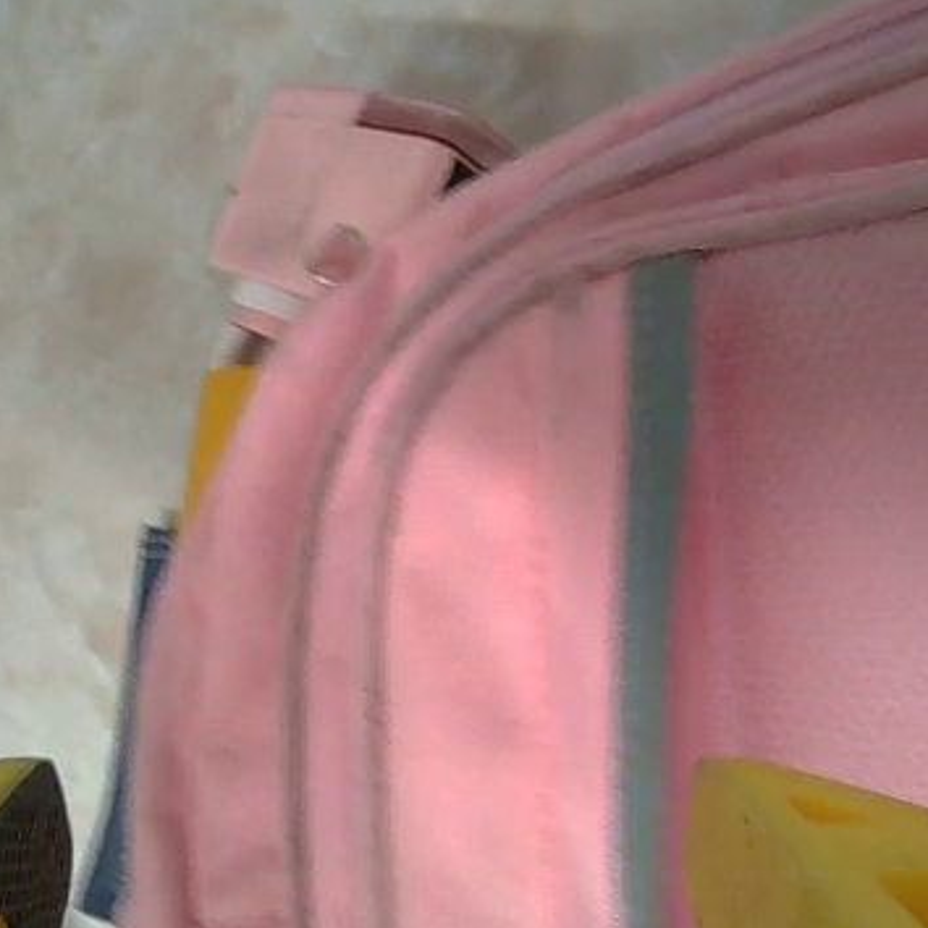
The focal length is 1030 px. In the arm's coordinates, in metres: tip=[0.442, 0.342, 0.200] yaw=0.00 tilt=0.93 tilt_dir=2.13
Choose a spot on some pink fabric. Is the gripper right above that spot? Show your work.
Pink fabric: pixel (787, 515)
Going straight down, the gripper lands at: (647, 767)
Gap right in the picture: about 0.023 m
Gap up in the picture: about 0.033 m
Picture right, in the arm's axes = (cos(yaw), sin(yaw)) = (cos(0.00), sin(0.00)) = (1.000, 0.000)
Picture up, in the arm's axes = (-sin(yaw), cos(yaw)) = (0.000, 1.000)
Move = gap right * picture right + gap up * picture up = 0.023 * (1.000, 0.000) + 0.033 * (0.000, 1.000) = (0.023, 0.033) m
New position = tip + move = (0.442, 0.342) + (0.023, 0.033) = (0.465, 0.375) m
Length of the move = sqrt(0.023^2 + 0.033^2) = 0.040 m
Lined up (within 0.02 m)? 0.040 >= 0.02, so no
